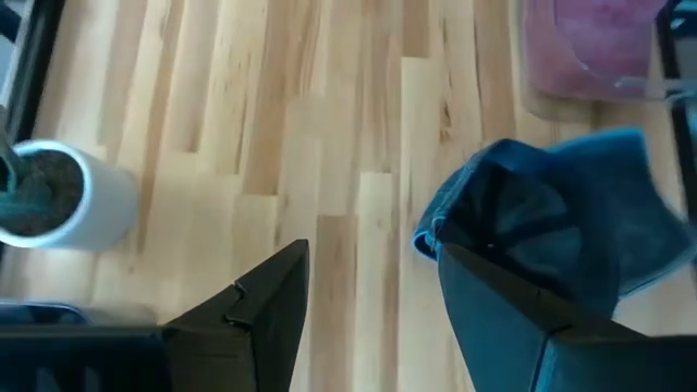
In the left-right direction, how far is the white pot seen at (67,199) from the fingers?
Approximately 25.6 centimetres to the left.
What is the remaining forward travel for the fingers to reach the white pot seen at (67,199)?
Close to 18.6 centimetres.
